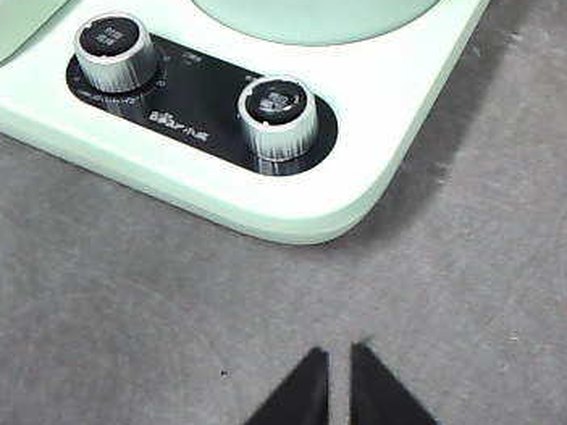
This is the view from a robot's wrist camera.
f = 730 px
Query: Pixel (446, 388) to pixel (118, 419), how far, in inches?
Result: 5.5
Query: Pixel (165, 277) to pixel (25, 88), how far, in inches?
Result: 4.3
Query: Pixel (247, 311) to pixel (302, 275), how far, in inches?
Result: 1.2
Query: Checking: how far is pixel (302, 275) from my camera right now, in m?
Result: 0.347
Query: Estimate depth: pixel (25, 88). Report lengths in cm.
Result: 34.7
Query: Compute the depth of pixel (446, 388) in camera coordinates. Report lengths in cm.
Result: 31.2
